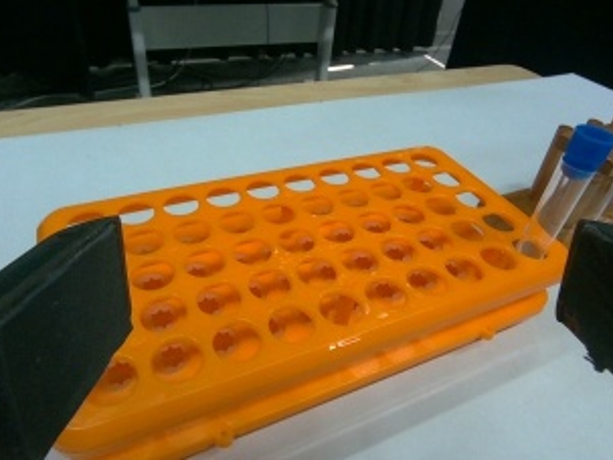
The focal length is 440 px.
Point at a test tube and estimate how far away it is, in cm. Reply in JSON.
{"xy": [591, 142], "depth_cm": 17.6}
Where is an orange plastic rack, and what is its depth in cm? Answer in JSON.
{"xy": [324, 272], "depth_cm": 20.5}
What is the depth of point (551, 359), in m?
0.231
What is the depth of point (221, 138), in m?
0.383
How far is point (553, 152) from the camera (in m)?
0.286
